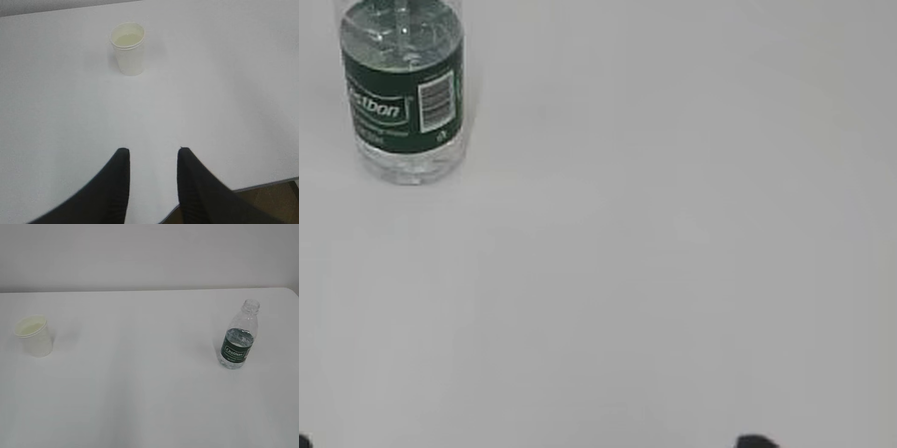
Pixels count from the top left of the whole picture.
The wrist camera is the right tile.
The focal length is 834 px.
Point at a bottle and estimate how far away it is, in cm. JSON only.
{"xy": [402, 56], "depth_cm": 38.4}
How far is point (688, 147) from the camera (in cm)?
47.6
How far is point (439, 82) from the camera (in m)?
0.401
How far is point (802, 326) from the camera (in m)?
0.403
